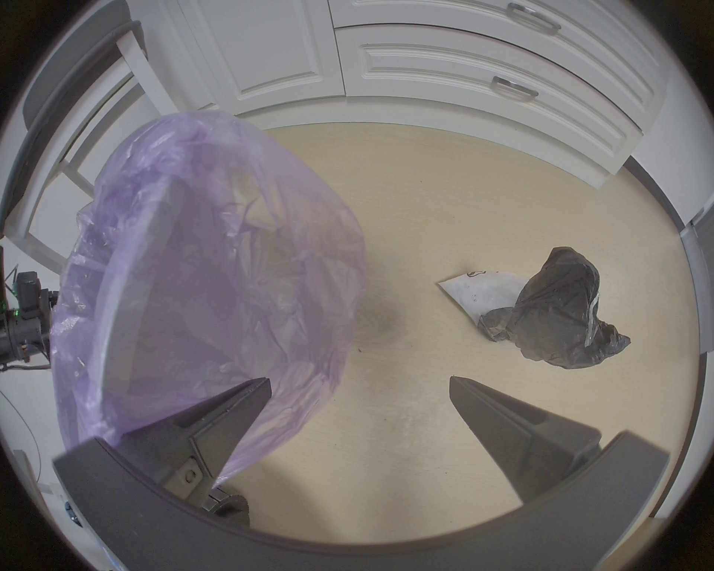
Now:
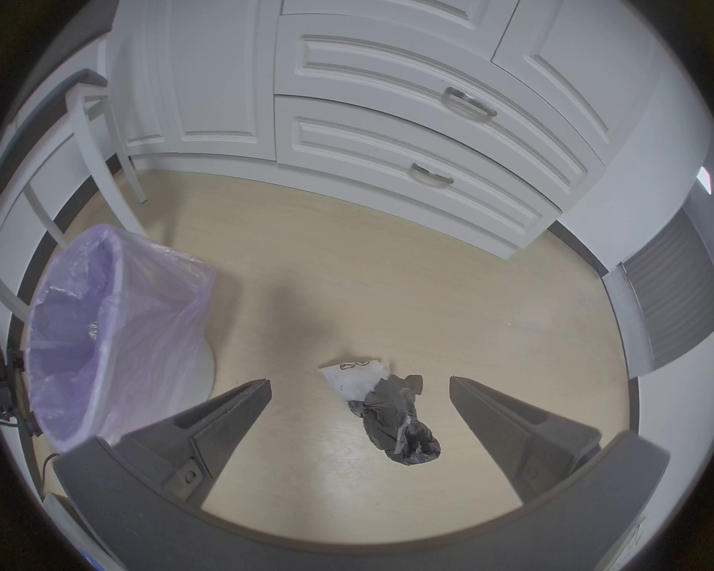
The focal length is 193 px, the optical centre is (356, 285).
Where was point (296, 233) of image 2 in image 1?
[383, 157]
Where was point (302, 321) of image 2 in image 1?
[410, 236]
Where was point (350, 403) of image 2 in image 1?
[487, 316]
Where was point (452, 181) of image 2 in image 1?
[536, 93]
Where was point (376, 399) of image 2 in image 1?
[546, 281]
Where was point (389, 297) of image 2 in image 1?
[499, 212]
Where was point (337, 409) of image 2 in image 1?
[461, 332]
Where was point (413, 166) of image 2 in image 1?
[494, 79]
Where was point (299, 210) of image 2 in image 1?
[379, 138]
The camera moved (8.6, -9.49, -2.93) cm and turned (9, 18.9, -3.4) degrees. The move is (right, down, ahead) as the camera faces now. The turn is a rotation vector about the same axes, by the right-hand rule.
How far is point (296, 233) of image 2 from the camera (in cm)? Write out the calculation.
Same point in image 1: (383, 157)
Lens distortion: too large to triangulate
Depth by eye ≈ 44.6 cm
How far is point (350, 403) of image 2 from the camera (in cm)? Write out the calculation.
Same point in image 1: (487, 316)
Lens distortion: too large to triangulate
Depth by eye ≈ 25.4 cm
